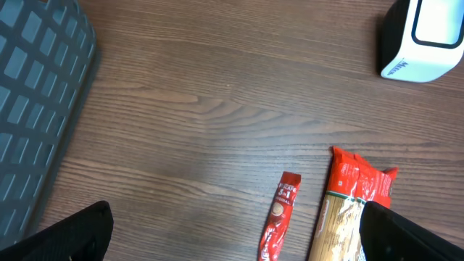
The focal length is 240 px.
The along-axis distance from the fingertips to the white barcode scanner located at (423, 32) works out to 10.9 in.
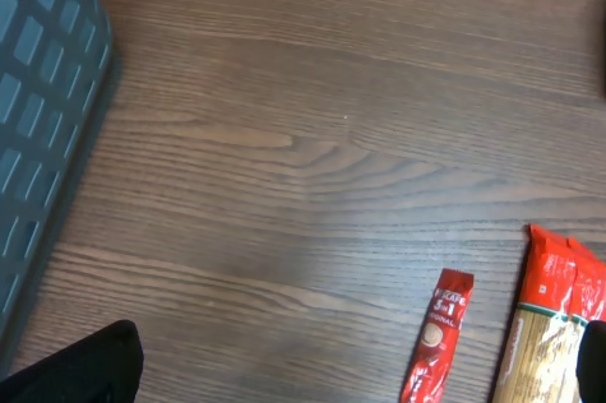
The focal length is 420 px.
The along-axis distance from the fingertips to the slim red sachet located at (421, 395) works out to 5.5 in.
